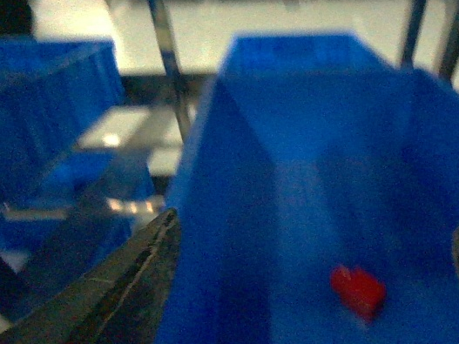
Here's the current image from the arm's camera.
how long the red brick in real life
=> 6.2 centimetres
How wide do my fingers need to spread to hold the red brick?
=> 4.4 centimetres
Camera distance of the red brick?
=> 36.9 centimetres
